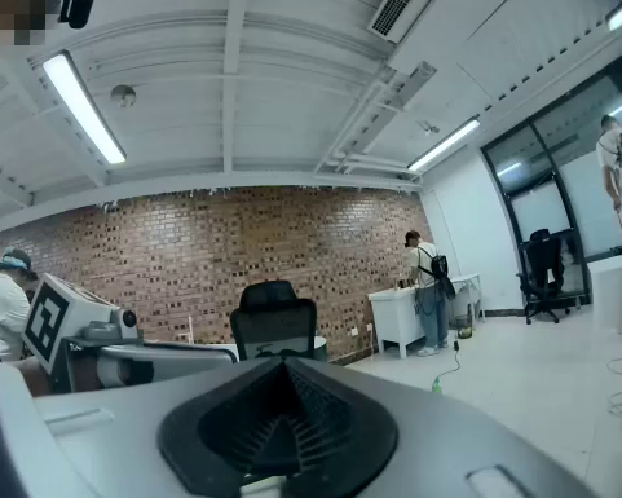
which one is more distant pixel column 424, row 307 or pixel column 289, row 170
Use a full sentence.
Answer: Of pixel column 424, row 307 and pixel column 289, row 170, the one sitting further away is pixel column 289, row 170.
If you measured straight from pixel column 299, row 245 to pixel column 235, row 184 with a ruler, what would you get? Round it. Use a full sentence.
Answer: Pixel column 299, row 245 and pixel column 235, row 184 sit about 1.1 m from each other.
Pixel column 299, row 245 — depth? Round it. Use a full sentence.
Answer: The z-distance from the camera to pixel column 299, row 245 is 2.3 m.
In this picture, how far from the camera is pixel column 373, row 193? Round it. Use a full sentence.
Answer: The depth of pixel column 373, row 193 is 3.0 m.
Pixel column 330, row 351 — depth? Round it. Use a full sentence.
Answer: From the look of it, pixel column 330, row 351 is 2.1 m from the camera.
Give me the range from the camera to pixel column 230, row 199. Round it. Use a full sentence.
Answer: Along the camera's viewing axis, pixel column 230, row 199 is 2.1 m out.
Is pixel column 235, row 184 in excess of 5 m from the lens?
Answer: No
Calculate the distance from pixel column 424, row 307 to pixel column 373, row 193. Round it. Use a full sentence.
Answer: Pixel column 424, row 307 and pixel column 373, row 193 are 1.8 m apart.
